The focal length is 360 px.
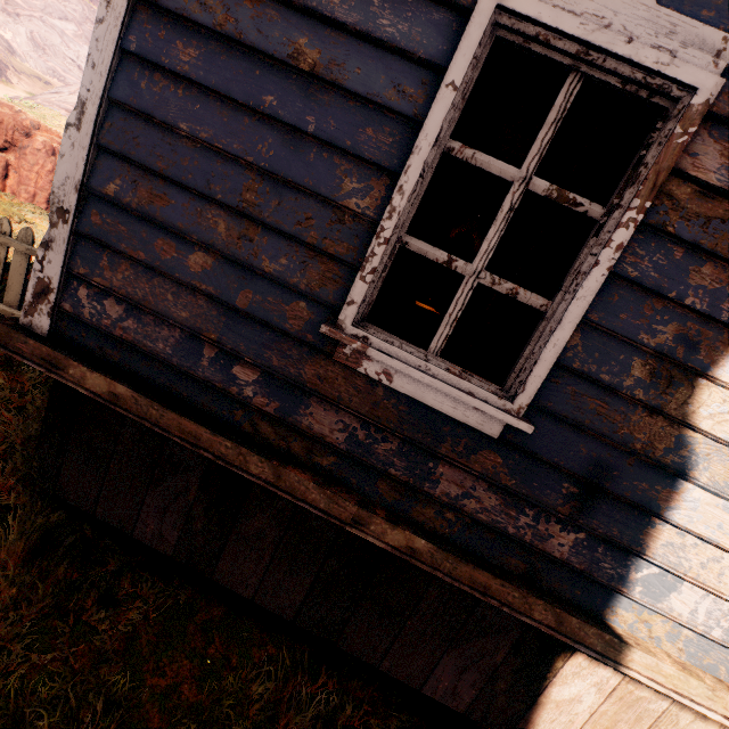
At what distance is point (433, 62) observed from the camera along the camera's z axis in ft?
4.84

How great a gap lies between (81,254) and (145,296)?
40cm

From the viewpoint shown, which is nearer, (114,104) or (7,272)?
(114,104)

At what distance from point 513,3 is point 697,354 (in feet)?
5.16

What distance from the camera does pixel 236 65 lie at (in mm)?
1599

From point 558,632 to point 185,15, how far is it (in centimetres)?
329

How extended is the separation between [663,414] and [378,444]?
1.27m

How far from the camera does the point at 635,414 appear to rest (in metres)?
1.62

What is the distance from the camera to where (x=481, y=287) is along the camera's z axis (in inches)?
359

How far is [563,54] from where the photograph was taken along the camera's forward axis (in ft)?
4.73

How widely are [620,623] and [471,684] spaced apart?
36.5 inches

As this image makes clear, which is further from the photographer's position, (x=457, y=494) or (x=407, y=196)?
(x=457, y=494)

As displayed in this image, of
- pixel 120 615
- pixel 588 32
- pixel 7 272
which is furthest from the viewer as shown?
pixel 7 272

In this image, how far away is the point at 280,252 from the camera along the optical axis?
67.7 inches

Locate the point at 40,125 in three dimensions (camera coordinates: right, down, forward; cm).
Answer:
(-817, -601, 919)

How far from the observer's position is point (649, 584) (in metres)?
1.75

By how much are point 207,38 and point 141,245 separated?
0.96 m

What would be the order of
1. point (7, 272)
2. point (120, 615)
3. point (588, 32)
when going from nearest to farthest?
point (588, 32), point (120, 615), point (7, 272)

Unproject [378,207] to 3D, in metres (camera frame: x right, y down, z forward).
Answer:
(0.06, -0.69, 1.61)

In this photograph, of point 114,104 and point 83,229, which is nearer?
point 114,104

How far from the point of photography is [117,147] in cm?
173

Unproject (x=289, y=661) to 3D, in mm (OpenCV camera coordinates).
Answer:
(-419, 1668, 2049)

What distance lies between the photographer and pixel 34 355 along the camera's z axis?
190 centimetres
